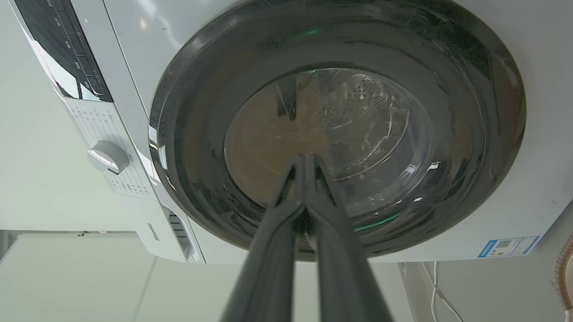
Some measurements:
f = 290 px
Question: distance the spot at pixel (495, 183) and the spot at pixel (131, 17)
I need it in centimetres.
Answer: approximately 52.6 centimetres

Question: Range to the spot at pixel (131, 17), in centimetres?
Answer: approximately 33.0 centimetres

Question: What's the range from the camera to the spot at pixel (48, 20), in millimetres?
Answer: approximately 353 millimetres

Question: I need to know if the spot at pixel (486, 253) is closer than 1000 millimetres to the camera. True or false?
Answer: true

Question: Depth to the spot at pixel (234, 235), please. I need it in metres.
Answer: approximately 0.512 metres

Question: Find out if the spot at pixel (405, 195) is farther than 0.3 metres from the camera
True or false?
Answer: true

